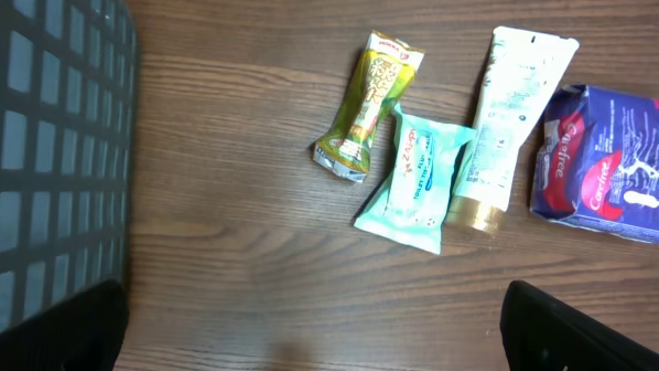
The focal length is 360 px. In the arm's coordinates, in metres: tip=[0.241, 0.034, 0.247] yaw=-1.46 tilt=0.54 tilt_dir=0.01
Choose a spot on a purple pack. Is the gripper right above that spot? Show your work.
Purple pack: at (596, 173)
Spot straight below the gripper: (291, 228)
Gap right in the image ≈ 0.261 m
Gap up in the image ≈ 0.052 m
Image right, in the arm's axes = (cos(yaw), sin(yaw)) = (cos(-1.46), sin(-1.46)) = (0.111, -0.994)
Image up, in the arm's axes = (-sin(yaw), cos(yaw)) = (0.994, 0.111)
Move = gap right · image right + gap up · image up = 0.261 · (0.111, -0.994) + 0.052 · (0.994, 0.111) = (0.081, -0.254) m
Goal = tip + move = (0.241, 0.034) + (0.081, -0.254) = (0.322, -0.220) m
Length of the move = √(0.081² + (-0.254)²) = 0.267 m
Lined up (within 0.02 m)? 0.267 ≥ 0.02, so no
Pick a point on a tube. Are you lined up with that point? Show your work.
Tube: at (530, 55)
Spot straight below the gripper: (291, 228)
Gap right in the image ≈ 0.234 m
Gap up in the image ≈ 0.172 m
Image right, in the arm's axes = (cos(yaw), sin(yaw)) = (cos(-1.46), sin(-1.46)) = (0.111, -0.994)
Image up, in the arm's axes = (-sin(yaw), cos(yaw)) = (0.994, 0.111)
Move = gap right · image right + gap up · image up = 0.234 · (0.111, -0.994) + 0.172 · (0.994, 0.111) = (0.197, -0.214) m
Goal = tip + move = (0.241, 0.034) + (0.197, -0.214) = (0.438, -0.180) m
Length of the move = √(0.197² + (-0.214)²) = 0.291 m
Lined up (within 0.02 m)? 0.291 ≥ 0.02, so no
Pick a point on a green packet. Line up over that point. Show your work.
Green packet: at (402, 215)
Spot straight below the gripper: (291, 228)
Gap right in the image ≈ 0.102 m
Gap up in the image ≈ 0.015 m
Image right, in the arm's axes = (cos(yaw), sin(yaw)) = (cos(-1.46), sin(-1.46)) = (0.111, -0.994)
Image up, in the arm's axes = (-sin(yaw), cos(yaw)) = (0.994, 0.111)
Move = gap right · image right + gap up · image up = 0.102 · (0.111, -0.994) + 0.015 · (0.994, 0.111) = (0.026, -0.100) m
Goal = tip + move = (0.241, 0.034) + (0.026, -0.100) = (0.267, -0.066) m
Length of the move = √(0.026² + (-0.100)²) = 0.103 m
Lined up before moving (within 0.02 m)? 0.103 ≥ 0.02, so no
